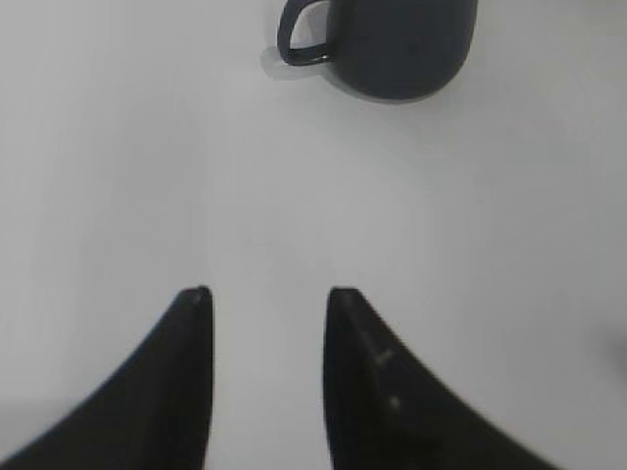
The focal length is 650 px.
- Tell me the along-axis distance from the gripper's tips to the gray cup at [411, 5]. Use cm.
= 26.8
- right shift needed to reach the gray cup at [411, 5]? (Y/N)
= Y
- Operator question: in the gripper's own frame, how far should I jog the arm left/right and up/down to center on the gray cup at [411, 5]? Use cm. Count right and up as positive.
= [8.3, 2.7]
